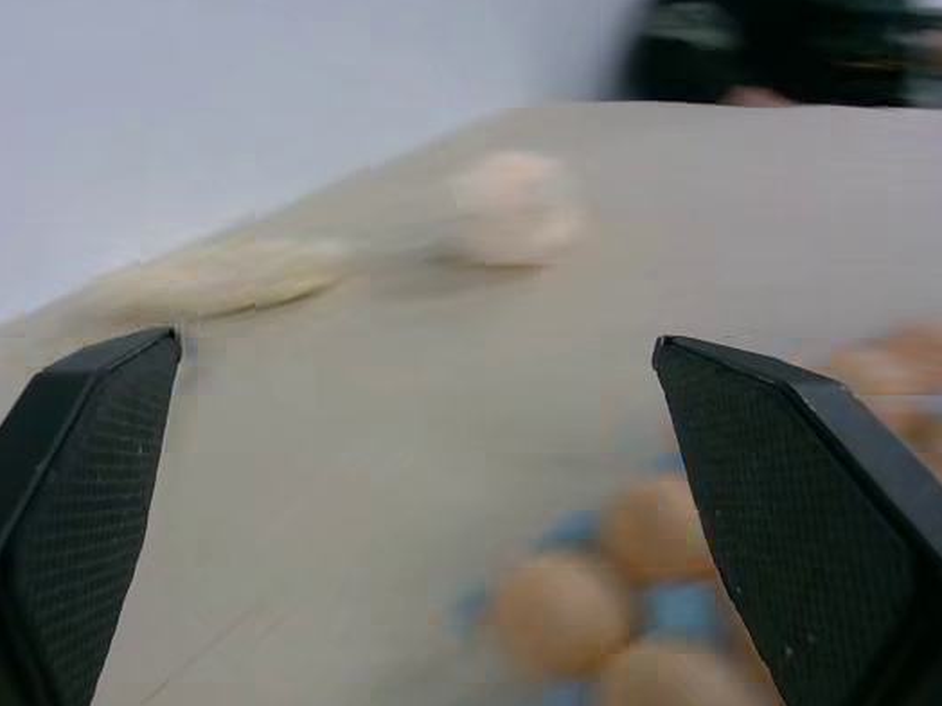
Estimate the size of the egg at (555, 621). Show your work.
Physical span ≈ 4.0 cm
Edge pixels: (506, 655), (618, 580)
Span in pixels = √((618 − 506)² + (655 − 580)²) = 135 px
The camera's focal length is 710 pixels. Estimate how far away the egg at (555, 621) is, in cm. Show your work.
Distance from the camera = focal length × physical span ÷ span in pixels = 710 × 4.0 ÷ 135 = 21.0 cm
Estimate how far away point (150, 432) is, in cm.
9.0
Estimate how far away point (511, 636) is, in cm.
19.7
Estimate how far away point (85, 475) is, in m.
0.070
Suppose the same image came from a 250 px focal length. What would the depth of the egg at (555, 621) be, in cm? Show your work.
Distance from the camera = focal length × physical span ÷ span in pixels = 250 × 4.0 ÷ 135 = 7.4 cm
